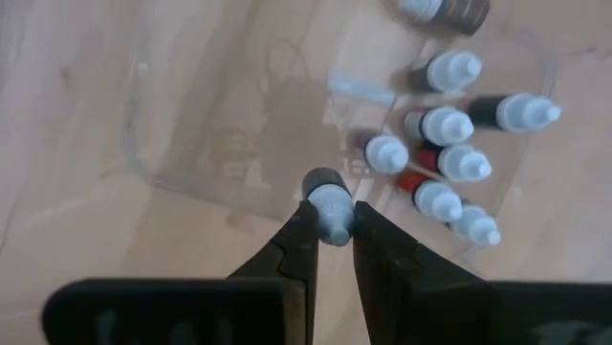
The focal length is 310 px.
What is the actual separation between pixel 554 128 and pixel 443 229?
8.6 cm

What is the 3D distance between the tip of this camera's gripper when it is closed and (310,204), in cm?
1.4

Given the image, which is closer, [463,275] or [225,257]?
[463,275]

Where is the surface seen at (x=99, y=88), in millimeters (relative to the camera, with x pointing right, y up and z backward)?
(-110, 45, -164)

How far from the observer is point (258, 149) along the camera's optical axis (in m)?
0.174

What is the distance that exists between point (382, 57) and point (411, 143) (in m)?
0.049

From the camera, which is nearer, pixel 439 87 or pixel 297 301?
pixel 297 301

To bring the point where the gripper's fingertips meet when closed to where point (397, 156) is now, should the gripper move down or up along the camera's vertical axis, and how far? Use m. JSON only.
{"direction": "up", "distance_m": 0.026}

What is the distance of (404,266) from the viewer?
0.065 meters

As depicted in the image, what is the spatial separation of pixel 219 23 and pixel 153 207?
0.353ft

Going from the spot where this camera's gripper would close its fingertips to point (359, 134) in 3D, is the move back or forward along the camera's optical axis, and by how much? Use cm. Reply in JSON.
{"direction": "forward", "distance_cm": 6.6}

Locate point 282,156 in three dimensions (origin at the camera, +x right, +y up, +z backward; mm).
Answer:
(-14, 9, -176)

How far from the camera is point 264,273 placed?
0.202 feet

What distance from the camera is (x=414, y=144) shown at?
17.3 cm

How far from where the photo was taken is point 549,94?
176mm

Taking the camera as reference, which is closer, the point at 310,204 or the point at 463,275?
the point at 463,275

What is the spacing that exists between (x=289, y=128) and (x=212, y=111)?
0.043 m

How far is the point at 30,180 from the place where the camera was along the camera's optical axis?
0.563 ft

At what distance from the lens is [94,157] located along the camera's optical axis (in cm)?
17.1

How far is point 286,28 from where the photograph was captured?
162 millimetres

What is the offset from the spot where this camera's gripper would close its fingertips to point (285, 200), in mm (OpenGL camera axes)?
(-23, 3, -71)

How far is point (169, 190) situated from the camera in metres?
0.176

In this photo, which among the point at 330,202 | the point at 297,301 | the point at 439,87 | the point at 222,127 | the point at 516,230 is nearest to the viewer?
the point at 297,301

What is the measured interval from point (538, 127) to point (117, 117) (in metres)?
0.210

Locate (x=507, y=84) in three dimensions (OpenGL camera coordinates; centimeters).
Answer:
(11.3, 5.0, -17.4)

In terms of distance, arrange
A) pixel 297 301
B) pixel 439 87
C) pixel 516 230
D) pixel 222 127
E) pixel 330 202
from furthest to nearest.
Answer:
pixel 516 230, pixel 222 127, pixel 439 87, pixel 330 202, pixel 297 301

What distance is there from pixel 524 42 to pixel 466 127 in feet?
0.259
